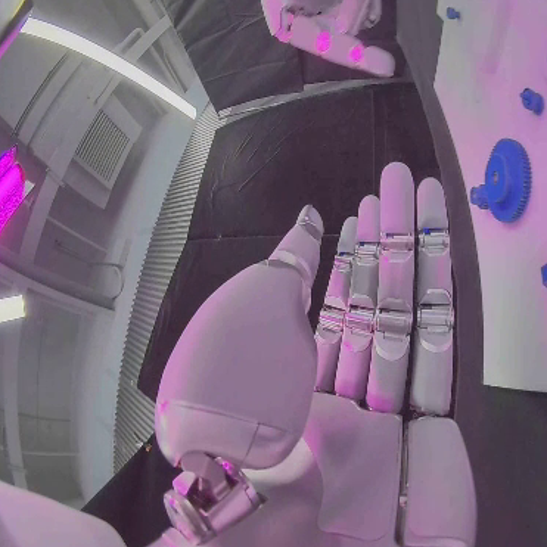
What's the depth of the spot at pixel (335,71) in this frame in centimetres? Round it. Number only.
93
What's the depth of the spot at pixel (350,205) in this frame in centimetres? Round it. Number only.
72
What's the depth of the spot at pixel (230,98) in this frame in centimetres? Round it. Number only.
115
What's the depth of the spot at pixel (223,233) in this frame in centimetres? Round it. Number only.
100
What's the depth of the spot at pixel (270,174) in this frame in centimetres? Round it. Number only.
95
